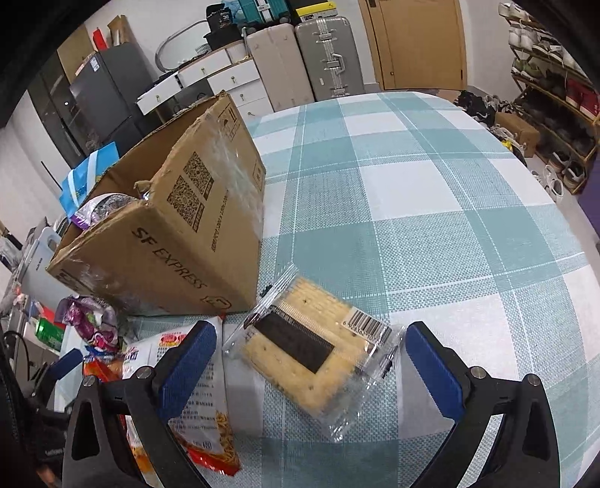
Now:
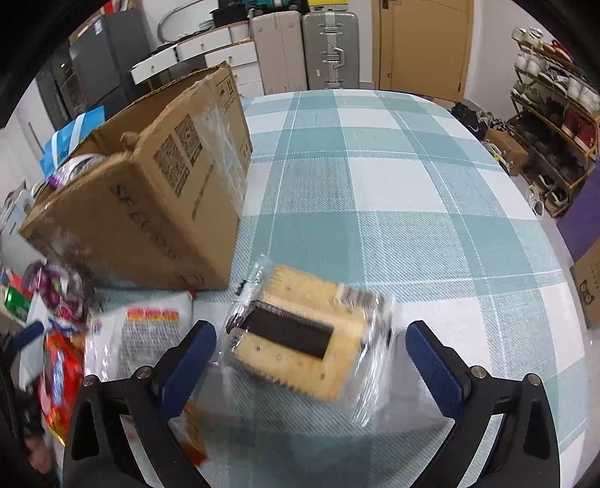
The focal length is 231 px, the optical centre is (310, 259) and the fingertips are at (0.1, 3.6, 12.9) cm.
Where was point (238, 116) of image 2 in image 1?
[246, 141]
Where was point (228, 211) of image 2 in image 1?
[248, 236]
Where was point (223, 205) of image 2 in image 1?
[242, 230]
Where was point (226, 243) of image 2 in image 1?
[249, 266]
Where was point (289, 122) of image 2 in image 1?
[298, 138]
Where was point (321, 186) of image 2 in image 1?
[335, 199]
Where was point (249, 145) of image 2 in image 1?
[261, 167]
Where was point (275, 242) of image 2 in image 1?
[296, 260]
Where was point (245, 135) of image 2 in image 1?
[255, 159]
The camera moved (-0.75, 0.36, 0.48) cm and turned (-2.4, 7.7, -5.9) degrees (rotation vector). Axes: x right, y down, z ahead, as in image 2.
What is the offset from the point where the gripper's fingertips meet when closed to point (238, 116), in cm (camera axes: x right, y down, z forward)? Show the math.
Same point in image 1: (246, 141)
Lens distortion: too large to triangulate
Depth: about 16.1 cm
Right of the camera: about -6.1 cm
Down from the camera: about -12.1 cm
Offset = (right, down, depth) - fingertips = (-6.1, -12.1, 16.1) - (0.1, 3.6, 12.9) = (-6.2, -15.7, 3.2) cm
If I closed now, would that point be between the fingertips? no
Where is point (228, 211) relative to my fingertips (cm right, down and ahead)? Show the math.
Same point in image 1: (248, 236)
Lens distortion: too large to triangulate
Depth: about 14.5 cm
Right of the camera: about -5.5 cm
Down from the camera: about -3.2 cm
Offset = (right, down, depth) - fingertips = (-5.5, -3.2, 14.5) - (0.1, 3.6, 12.9) = (-5.6, -6.8, 1.6) cm
If I closed now, would that point be between the fingertips? no
